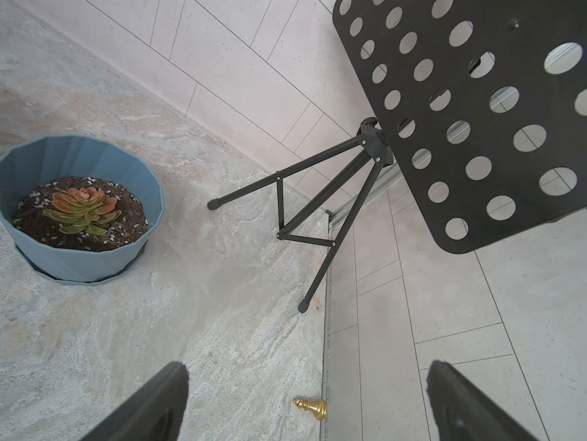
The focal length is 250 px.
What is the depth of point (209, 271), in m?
0.440
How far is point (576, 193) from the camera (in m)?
0.204
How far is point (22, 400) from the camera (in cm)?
25.6
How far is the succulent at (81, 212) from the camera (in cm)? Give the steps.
Real size ≈ 4.7 cm
Opposite edges: (81, 231), (83, 188)
Apparent size = √((83 − 81)² + (231 − 188)²) = 43 px
Distance from the camera = focal length × real size ÷ apparent size = 250 × 4.7 ÷ 43 = 27.3 cm
